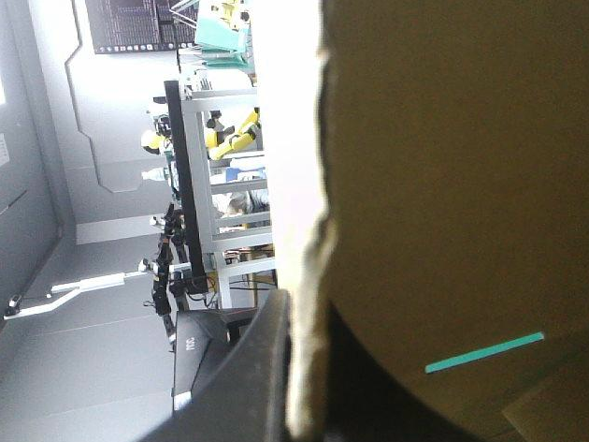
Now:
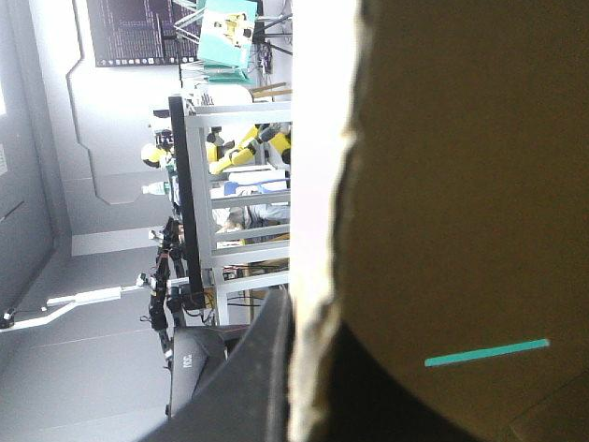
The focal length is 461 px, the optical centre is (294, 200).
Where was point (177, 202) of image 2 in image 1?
[176, 188]
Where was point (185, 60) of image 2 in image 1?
[184, 45]
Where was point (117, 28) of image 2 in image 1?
[114, 14]
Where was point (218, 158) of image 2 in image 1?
[218, 144]
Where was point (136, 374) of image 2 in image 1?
[143, 358]
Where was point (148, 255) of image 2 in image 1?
[150, 241]
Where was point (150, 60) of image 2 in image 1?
[149, 46]
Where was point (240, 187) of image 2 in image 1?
[242, 173]
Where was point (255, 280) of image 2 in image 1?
[258, 263]
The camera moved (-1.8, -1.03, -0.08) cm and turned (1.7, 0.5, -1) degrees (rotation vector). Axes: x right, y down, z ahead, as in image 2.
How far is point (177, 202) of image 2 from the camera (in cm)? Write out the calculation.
Same point in image 1: (176, 188)
Lens distortion: small
With the camera's turn undone = (176, 188) rotated by (-1.7, -0.5, 1) degrees = (172, 200)
Disparity in x = 172 - 177 = -5 px, too small to triangulate
Depth by eye: about 206.6 cm
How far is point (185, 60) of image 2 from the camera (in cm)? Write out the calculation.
Same point in image 1: (184, 45)
Lens distortion: small
With the camera's turn undone = (184, 45) rotated by (-1.7, -0.5, 1) degrees = (183, 58)
Disparity in x = 183 - 185 = -2 px, too small to triangulate
Depth by eye: about 351.1 cm
